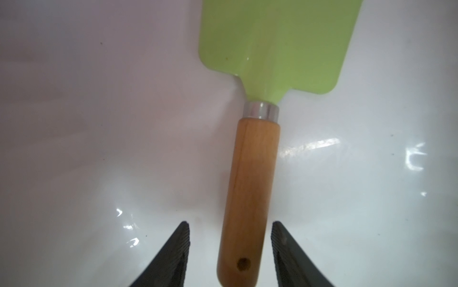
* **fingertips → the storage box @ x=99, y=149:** 103 mm.
